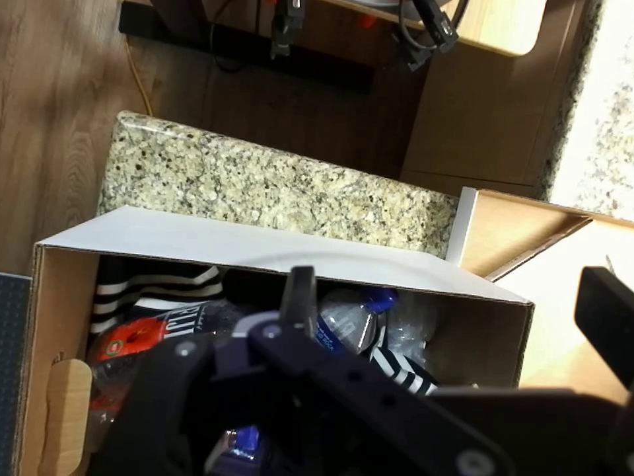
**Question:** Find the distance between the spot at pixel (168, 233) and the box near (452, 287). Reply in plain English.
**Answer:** The vector from the spot at pixel (168, 233) to the box near (452, 287) has a length of 26.2 cm.

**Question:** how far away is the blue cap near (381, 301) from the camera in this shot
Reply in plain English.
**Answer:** The blue cap near (381, 301) is at a depth of 45.2 cm.

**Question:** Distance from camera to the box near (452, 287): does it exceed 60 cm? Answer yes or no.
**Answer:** no

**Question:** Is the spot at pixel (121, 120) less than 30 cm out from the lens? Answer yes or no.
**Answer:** no

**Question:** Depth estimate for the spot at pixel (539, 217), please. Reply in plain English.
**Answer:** In camera coordinates, the spot at pixel (539, 217) has a depth of 67.3 cm.

